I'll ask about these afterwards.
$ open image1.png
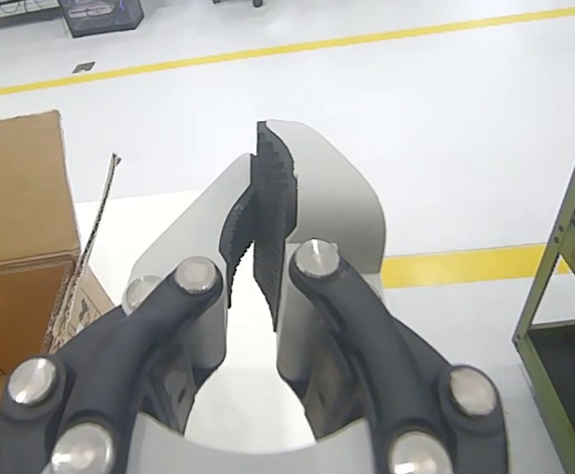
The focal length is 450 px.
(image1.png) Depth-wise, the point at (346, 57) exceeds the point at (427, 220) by 0.69 m.
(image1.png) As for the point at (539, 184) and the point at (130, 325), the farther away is the point at (539, 184).
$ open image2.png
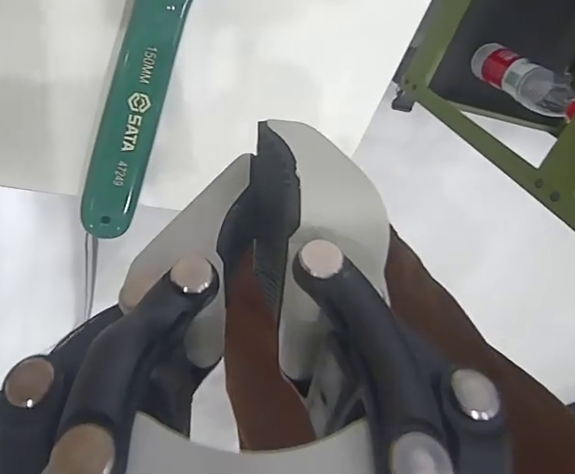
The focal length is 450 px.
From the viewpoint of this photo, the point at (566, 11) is 0.74 m away.
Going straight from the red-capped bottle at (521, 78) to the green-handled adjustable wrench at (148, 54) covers 0.71 m.
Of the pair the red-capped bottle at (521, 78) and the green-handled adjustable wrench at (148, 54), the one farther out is the red-capped bottle.
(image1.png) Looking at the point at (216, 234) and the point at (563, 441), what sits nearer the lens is the point at (216, 234).
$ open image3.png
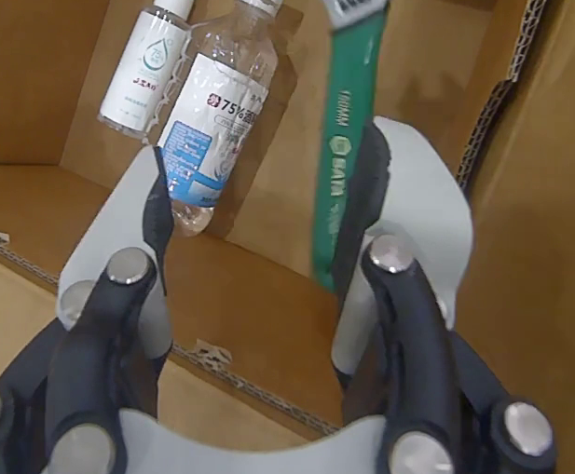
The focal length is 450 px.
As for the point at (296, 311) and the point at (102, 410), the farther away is the point at (296, 311).
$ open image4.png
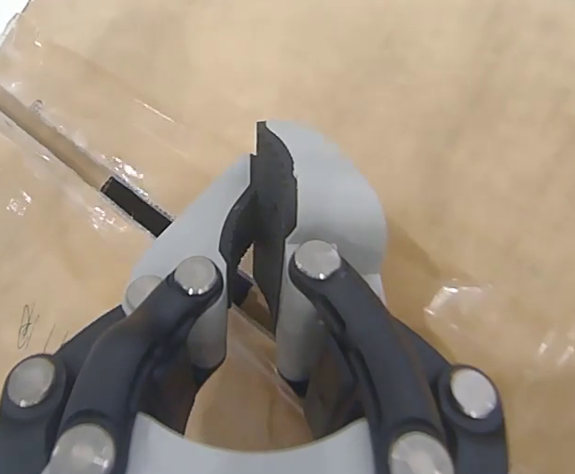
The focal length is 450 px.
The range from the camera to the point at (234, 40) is 0.16 m.
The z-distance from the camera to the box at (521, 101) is 0.12 m.
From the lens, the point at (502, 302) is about 0.12 m away.
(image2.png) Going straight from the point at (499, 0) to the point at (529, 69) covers 0.13 m.
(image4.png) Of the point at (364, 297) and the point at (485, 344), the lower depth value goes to the point at (364, 297).
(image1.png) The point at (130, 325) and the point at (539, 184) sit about 1.52 m from each other.
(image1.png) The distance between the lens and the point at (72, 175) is 1.72 m.
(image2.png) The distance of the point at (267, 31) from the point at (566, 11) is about 0.83 m.
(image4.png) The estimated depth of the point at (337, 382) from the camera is 0.08 m.
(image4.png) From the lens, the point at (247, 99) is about 0.15 m away.
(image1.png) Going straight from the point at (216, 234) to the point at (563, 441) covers 0.93 m.
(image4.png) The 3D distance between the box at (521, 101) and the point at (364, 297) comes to 0.08 m.
